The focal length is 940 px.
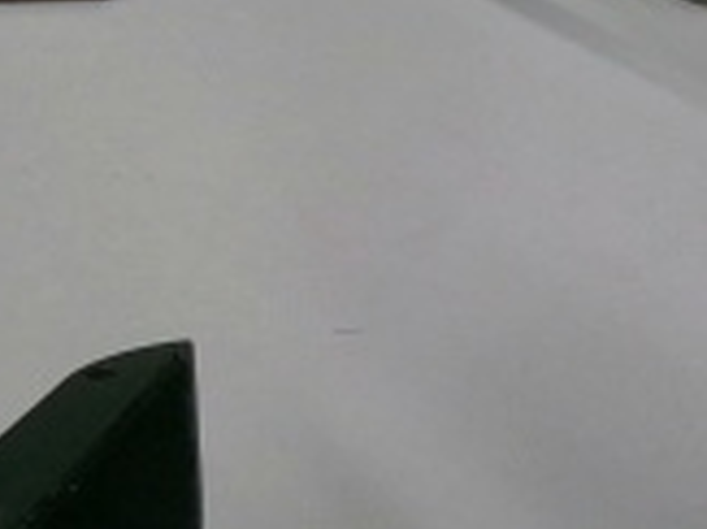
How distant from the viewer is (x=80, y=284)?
18.9cm

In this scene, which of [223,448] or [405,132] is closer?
[223,448]

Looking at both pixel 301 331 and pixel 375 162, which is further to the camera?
pixel 375 162

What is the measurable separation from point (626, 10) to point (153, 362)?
0.572 feet

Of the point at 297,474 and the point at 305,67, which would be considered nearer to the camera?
the point at 297,474

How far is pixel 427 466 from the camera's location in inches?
5.80

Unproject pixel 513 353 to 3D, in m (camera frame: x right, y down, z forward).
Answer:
(0.028, 0.015, 0.160)

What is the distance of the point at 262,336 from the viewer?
0.17 meters

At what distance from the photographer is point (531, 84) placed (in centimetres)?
21.2

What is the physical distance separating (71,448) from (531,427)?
90mm

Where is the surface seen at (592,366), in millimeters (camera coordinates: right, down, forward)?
(41, 17, 155)

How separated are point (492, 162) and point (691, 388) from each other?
6.8 centimetres

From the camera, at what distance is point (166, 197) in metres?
0.20

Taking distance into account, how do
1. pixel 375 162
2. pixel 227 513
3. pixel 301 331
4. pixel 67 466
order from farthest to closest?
1. pixel 375 162
2. pixel 301 331
3. pixel 227 513
4. pixel 67 466

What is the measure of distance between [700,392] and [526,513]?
36 millimetres

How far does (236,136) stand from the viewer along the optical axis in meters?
0.21

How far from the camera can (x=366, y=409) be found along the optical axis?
157 millimetres

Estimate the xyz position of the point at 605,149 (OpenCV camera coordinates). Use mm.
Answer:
(53, -24, 193)

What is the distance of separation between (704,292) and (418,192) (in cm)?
6.1

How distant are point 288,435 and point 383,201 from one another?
57 millimetres

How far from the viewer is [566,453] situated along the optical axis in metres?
0.14

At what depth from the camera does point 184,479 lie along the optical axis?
9.3 centimetres

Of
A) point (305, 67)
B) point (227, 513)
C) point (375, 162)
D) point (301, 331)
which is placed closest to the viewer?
point (227, 513)
